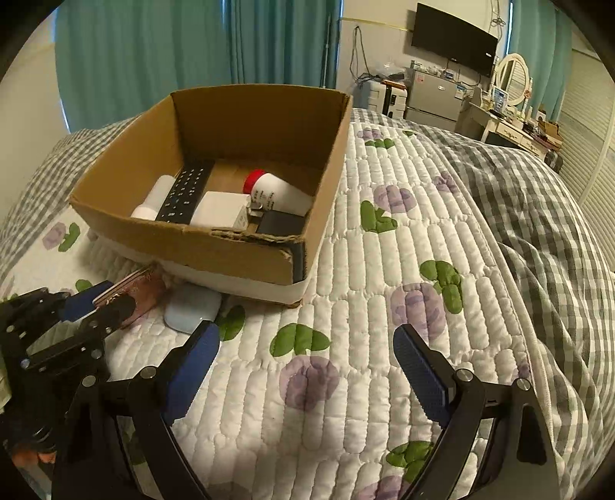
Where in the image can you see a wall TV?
[454,39]

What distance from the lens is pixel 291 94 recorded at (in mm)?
199

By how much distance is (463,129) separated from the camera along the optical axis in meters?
1.44

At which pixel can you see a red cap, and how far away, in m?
[253,179], 0.224 m

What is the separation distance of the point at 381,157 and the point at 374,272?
175 mm

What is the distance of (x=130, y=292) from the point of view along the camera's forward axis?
5.69 inches

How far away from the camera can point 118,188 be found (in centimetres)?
18.1

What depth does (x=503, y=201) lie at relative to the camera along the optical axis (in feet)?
0.60

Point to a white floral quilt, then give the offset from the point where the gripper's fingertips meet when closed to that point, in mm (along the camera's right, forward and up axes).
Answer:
[384, 269], offset (63, 58, 27)

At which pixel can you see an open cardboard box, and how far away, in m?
(215, 246), 0.117 m

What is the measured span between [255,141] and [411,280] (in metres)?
0.23

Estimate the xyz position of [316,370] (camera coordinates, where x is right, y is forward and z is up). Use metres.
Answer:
(0.007, 0.155, -0.080)

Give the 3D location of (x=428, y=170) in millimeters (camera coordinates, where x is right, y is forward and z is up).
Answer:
(148, 246, 105)

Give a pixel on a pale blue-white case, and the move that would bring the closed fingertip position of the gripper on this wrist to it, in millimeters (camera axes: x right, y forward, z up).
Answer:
[192, 308], offset (-97, 50, -6)

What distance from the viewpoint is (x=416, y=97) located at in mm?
1197

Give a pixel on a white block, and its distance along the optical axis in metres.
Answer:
(221,210), 0.210 metres

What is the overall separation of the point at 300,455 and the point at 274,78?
2262 mm

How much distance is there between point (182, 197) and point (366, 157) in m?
0.23

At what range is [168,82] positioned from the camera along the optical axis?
0.91 metres

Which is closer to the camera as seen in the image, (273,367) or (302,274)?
(302,274)

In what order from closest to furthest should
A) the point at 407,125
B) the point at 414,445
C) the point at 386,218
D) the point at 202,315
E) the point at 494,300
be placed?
the point at 414,445, the point at 494,300, the point at 202,315, the point at 386,218, the point at 407,125

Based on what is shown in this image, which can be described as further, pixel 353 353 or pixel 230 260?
pixel 353 353

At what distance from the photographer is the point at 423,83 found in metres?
1.11
